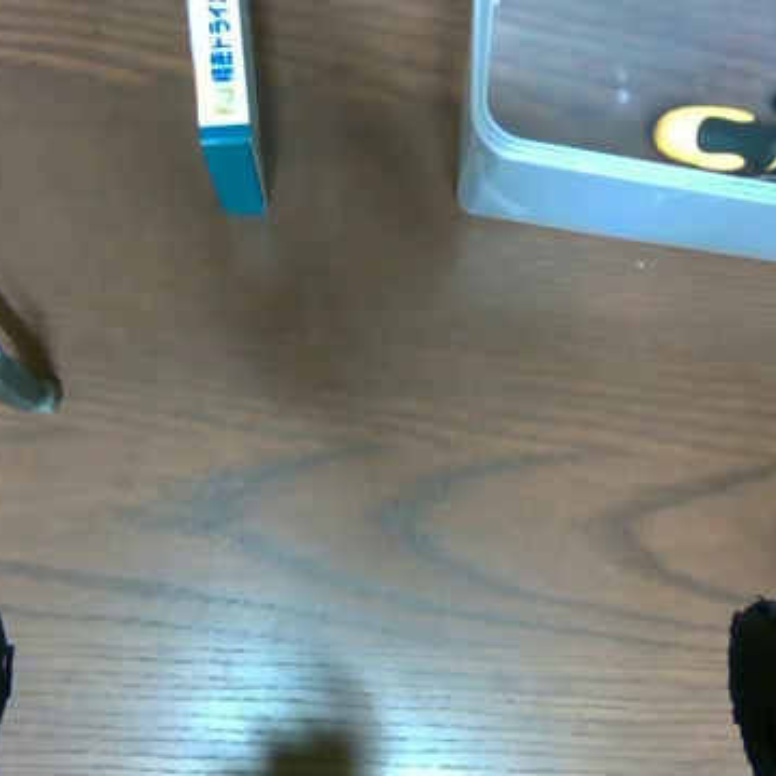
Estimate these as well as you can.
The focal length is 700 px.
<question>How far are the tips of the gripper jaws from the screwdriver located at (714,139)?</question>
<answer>About 13.3 in.</answer>
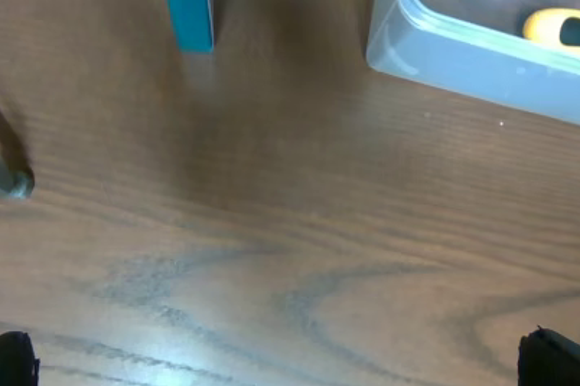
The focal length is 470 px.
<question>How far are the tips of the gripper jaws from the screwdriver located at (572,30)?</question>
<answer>About 11.7 in.</answer>
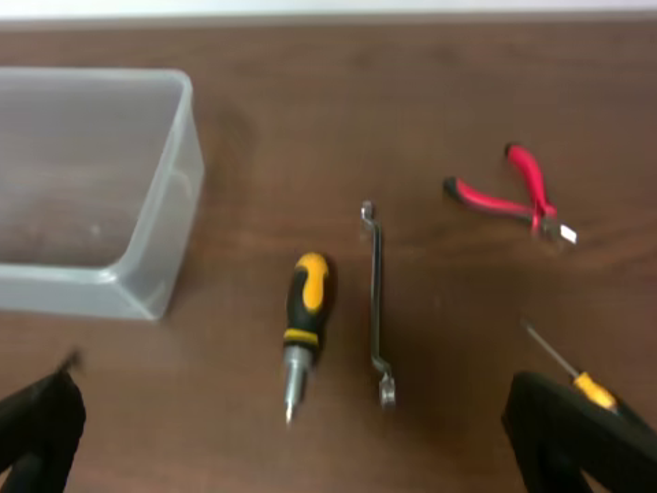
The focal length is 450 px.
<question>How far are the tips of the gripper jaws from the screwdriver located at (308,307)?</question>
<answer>About 8.3 in.</answer>
